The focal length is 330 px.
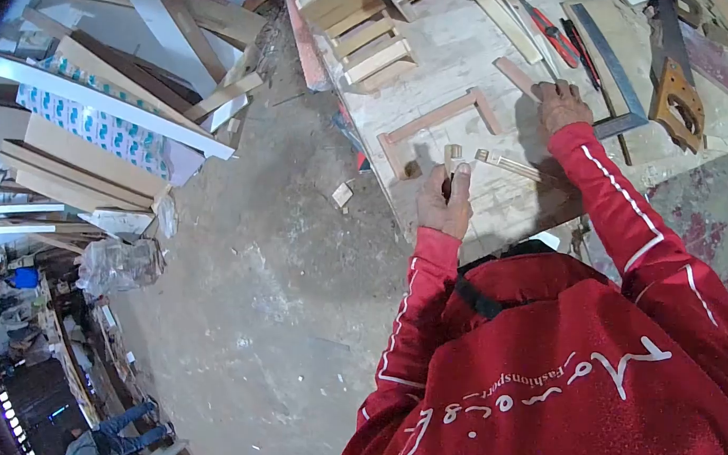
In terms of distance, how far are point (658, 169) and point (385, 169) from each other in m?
0.501

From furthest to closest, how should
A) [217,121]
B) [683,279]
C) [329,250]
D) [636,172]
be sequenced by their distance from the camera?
[217,121]
[329,250]
[636,172]
[683,279]

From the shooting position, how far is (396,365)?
37.6cm

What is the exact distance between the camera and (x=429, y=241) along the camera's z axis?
0.389 m

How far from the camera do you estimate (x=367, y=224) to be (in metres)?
1.425

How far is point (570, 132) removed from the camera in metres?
0.366

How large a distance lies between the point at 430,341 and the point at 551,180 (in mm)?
336

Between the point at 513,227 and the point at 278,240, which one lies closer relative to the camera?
the point at 513,227

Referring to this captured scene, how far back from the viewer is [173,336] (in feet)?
7.268

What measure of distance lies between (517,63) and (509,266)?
13.83 inches

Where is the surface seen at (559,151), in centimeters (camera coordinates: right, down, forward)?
(26.5, -11.5, 38.8)

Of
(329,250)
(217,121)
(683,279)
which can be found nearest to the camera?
(683,279)

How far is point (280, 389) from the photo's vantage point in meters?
1.752

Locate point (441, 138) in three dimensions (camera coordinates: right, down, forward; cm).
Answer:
(12.8, -15.5, 53.8)

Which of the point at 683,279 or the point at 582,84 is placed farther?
the point at 582,84

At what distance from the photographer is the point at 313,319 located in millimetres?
1556

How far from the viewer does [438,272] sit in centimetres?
38.9

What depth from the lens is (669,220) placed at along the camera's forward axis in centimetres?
80.2

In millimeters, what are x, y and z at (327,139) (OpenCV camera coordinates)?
(-179, -403, 1457)

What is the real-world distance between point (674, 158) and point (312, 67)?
794 mm

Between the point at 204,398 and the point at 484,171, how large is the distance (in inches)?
101.55

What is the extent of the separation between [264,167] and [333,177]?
1.417 ft

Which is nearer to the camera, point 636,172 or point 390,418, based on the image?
point 390,418
